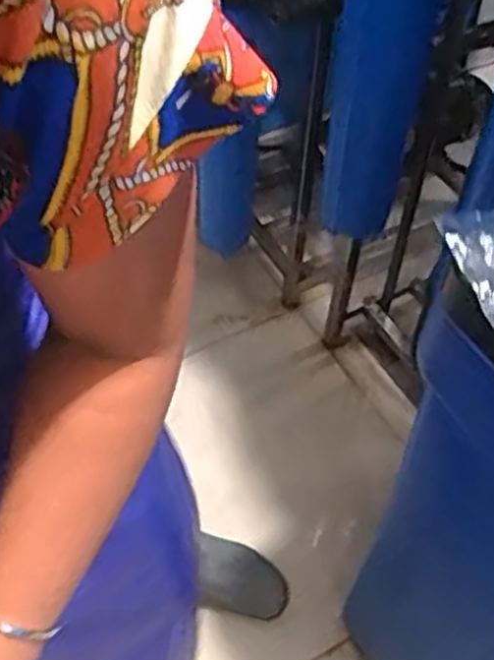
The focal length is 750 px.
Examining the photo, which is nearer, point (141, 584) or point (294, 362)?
point (141, 584)

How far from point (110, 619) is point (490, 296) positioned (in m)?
0.572

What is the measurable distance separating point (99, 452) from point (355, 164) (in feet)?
2.538

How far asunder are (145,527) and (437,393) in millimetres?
359

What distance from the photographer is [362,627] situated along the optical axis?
1.150 metres

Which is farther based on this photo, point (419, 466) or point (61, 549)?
point (419, 466)

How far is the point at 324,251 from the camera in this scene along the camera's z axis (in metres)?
1.548

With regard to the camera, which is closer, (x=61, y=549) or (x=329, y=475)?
(x=61, y=549)

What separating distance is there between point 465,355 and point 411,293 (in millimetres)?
954

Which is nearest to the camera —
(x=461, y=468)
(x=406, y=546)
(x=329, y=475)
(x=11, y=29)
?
(x=11, y=29)

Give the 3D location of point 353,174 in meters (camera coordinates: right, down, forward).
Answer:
(0.151, -0.221, 1.071)

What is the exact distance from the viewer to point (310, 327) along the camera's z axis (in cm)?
157.8

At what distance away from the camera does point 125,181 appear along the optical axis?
262mm

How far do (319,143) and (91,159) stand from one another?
3.521ft

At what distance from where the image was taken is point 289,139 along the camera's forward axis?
160.4 cm

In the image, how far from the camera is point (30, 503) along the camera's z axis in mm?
387

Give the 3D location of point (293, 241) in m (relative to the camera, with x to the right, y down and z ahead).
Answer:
(0.097, -0.187, 1.586)

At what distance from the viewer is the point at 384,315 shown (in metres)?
1.472

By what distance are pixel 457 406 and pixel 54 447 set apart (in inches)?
16.13

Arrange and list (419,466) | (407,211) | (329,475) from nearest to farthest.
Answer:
(419,466) < (407,211) < (329,475)

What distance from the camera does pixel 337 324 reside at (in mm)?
1516

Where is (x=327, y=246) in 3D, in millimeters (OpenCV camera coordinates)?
(165, -171, 1543)

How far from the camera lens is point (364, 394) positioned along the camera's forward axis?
1.477m
